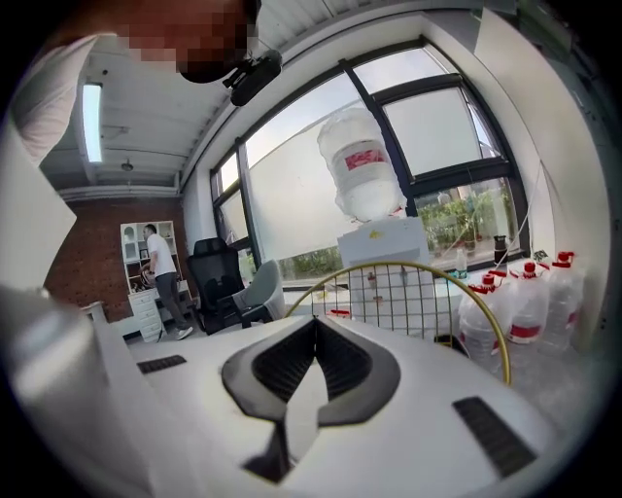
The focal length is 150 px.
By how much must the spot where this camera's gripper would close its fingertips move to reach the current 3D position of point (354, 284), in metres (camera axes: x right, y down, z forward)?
(0.126, 0.064, 0.305)

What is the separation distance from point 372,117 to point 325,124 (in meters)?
0.203

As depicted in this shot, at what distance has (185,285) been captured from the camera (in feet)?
6.400

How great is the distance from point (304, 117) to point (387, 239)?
1588mm

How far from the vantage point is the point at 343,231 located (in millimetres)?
1247

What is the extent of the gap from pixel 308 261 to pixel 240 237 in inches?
47.52

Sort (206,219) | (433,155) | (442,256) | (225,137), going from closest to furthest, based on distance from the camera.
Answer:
1. (433,155)
2. (442,256)
3. (225,137)
4. (206,219)

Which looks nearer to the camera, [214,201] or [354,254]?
[354,254]

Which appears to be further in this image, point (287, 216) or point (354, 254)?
point (287, 216)

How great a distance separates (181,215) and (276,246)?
2.537 m

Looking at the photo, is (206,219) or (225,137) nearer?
(225,137)

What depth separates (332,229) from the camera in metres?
1.293

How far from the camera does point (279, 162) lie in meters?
1.486

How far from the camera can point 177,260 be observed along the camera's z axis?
2209mm

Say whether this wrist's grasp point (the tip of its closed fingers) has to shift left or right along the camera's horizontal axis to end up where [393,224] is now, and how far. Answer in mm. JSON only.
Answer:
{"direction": "right", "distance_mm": 254}

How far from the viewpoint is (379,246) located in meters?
0.443

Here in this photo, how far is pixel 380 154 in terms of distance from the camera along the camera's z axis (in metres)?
0.463

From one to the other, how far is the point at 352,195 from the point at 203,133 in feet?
8.332

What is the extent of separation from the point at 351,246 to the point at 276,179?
4.568 feet

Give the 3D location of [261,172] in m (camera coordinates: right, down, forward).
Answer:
(-0.634, -0.883, 1.642)

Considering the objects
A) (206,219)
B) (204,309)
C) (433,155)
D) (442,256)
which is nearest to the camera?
(433,155)

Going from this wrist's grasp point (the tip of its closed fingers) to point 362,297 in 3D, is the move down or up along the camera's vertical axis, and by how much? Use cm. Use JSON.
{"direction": "down", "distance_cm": 9.7}

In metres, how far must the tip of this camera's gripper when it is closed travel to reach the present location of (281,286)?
0.656

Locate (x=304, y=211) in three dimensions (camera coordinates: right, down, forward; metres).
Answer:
(-0.086, -0.322, 1.410)

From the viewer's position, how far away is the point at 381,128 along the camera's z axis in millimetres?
876

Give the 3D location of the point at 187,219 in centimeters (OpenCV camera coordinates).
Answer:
(-248.0, -49.2, 232.7)

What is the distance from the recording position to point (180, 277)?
2.193 metres
